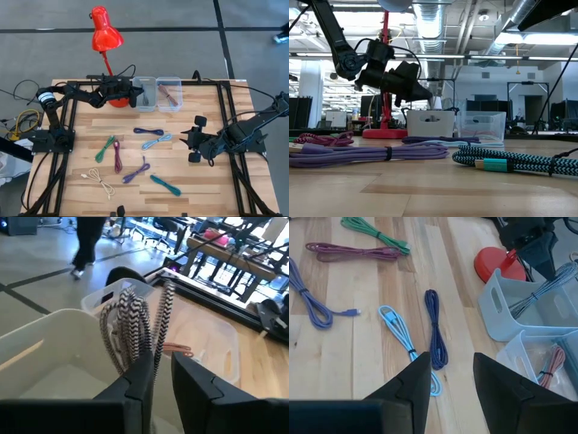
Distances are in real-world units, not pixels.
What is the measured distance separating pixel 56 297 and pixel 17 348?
184.4 cm

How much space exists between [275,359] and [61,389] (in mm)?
430

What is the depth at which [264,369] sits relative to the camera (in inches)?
14.84

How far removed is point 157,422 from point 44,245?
3.205 metres

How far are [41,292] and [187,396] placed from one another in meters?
2.043

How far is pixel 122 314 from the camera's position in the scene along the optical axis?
10.9 cm

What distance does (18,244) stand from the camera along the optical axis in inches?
100.27

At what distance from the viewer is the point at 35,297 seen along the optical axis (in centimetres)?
174.4

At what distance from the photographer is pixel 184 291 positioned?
549mm

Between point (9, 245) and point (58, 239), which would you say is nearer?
point (9, 245)

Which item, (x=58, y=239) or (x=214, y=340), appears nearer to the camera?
(x=214, y=340)

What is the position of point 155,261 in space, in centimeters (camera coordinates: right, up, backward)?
(19.7, 115.0, -355.3)

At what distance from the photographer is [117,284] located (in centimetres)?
32.7

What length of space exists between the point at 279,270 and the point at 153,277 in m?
1.640

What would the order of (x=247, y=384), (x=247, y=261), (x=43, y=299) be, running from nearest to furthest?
(x=247, y=384) → (x=247, y=261) → (x=43, y=299)

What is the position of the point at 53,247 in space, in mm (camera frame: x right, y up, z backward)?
(-1319, 1127, -2826)

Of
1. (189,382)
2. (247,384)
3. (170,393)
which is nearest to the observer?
(189,382)

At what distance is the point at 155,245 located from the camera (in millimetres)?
4069

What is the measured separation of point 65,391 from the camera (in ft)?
0.713

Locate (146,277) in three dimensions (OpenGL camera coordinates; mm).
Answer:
(7, 128, -525)

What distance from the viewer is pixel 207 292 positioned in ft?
1.919

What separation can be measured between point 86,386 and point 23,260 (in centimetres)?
255.9

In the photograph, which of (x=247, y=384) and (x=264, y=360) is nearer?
(x=247, y=384)
